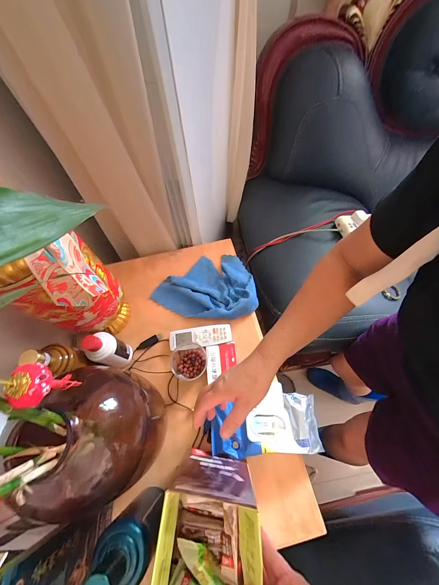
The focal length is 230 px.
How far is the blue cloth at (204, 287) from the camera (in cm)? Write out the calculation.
Opposite edges: (150, 295), (257, 294)
Actual size across the view ≈ 30.1 cm
Size in pixels = √((257 - 150)² + (295 - 294)²) = 107 px
Depth = focal length · actual size / size in pixels = 230 · 30.1 / 107 = 64.7 cm
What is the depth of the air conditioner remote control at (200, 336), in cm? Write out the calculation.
Opposite edges: (169, 341), (231, 333)
Actual size across the view ≈ 16.3 cm
Size in pixels = √((231 - 169)² + (341 - 333)²) = 63 px
Depth = focal length · actual size / size in pixels = 230 · 16.3 / 63 = 59.5 cm
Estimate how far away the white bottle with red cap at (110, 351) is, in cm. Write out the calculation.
Opposite edges: (80, 345), (133, 353)
Actual size across the view ≈ 12.2 cm
Size in pixels = √((133 - 80)² + (353 - 345)²) = 54 px
Depth = focal length · actual size / size in pixels = 230 · 12.2 / 54 = 52.0 cm
